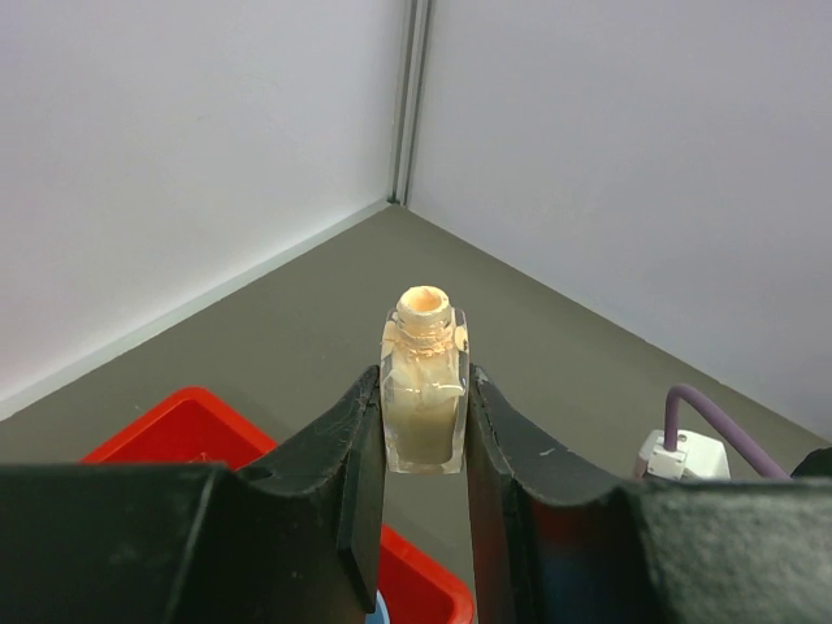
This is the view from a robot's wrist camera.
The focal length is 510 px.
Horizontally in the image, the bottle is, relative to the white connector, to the left.
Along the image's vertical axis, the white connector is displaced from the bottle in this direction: down.
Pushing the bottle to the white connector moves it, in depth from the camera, farther
